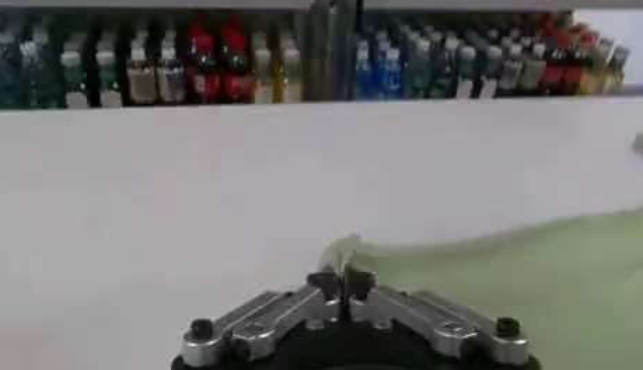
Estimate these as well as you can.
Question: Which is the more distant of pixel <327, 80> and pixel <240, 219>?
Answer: pixel <327, 80>

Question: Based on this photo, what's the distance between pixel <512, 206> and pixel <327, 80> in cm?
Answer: 83.3 centimetres

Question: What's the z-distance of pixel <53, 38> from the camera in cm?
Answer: 107.5 centimetres

